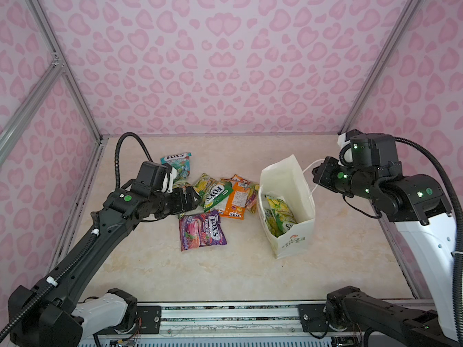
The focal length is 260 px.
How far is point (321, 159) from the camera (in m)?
1.139
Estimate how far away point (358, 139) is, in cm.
47.4
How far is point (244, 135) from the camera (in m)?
1.249
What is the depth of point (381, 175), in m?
0.451
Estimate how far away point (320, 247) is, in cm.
89.3
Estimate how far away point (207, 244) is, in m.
0.875
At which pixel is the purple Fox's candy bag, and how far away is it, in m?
(196, 230), 0.888 m
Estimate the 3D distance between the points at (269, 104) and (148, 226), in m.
0.720
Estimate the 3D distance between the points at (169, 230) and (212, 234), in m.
0.159
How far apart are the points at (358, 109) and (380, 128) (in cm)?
13.9
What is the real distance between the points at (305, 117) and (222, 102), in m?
0.406
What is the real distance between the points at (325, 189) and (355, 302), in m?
0.277
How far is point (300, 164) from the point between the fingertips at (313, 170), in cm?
6.5
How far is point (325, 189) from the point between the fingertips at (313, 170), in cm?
8.5
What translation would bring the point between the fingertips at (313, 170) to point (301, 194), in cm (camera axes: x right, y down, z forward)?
-0.8, 7.2, 6.5
